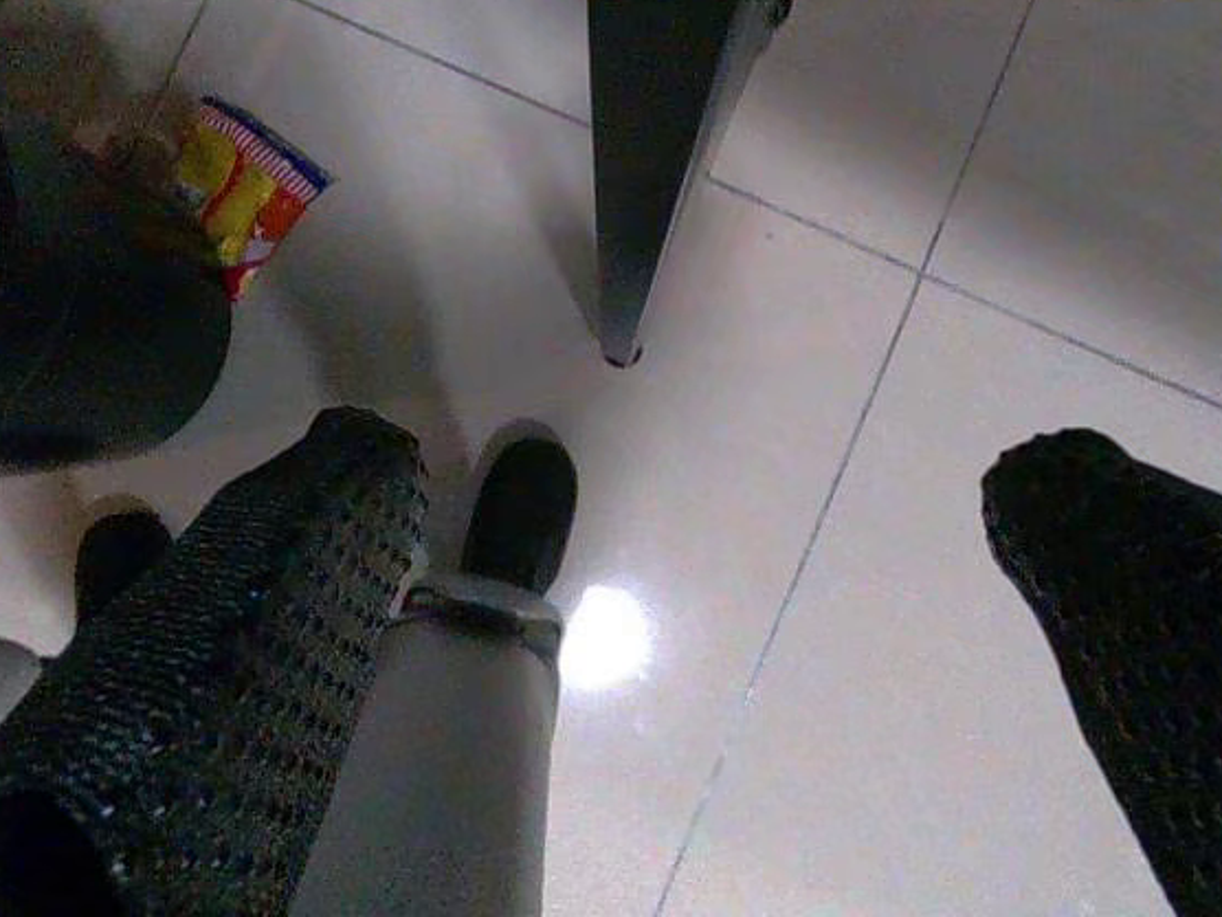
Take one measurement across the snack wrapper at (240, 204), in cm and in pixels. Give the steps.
Actual size ≈ 8.4 cm
Edge pixels: (181, 158), (281, 237)
Size in pixels = √((281 - 181)² + (237 - 158)²) = 127 px
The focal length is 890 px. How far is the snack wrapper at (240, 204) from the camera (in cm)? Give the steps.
Distance = focal length · actual size / size in pixels = 890 · 8.4 / 127 = 58.9 cm
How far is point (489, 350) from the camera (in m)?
0.617
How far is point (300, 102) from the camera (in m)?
0.621
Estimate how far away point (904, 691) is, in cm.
61.7
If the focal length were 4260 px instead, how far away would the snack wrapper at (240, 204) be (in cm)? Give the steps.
Distance = focal length · actual size / size in pixels = 4260 · 8.4 / 127 = 281.8 cm
